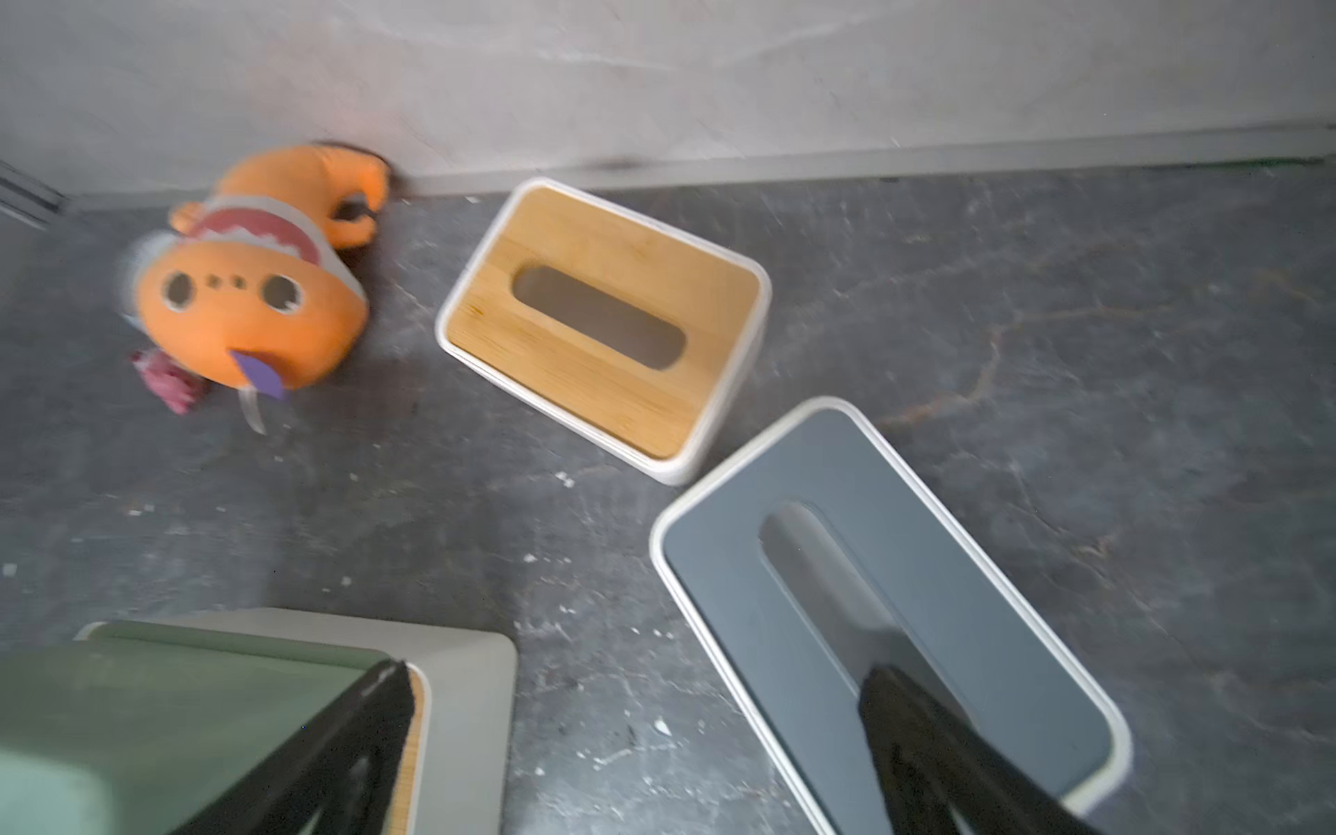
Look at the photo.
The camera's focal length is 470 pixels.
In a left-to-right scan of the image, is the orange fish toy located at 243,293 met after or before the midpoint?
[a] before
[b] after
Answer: a
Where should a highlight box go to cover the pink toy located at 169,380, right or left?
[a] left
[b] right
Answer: a
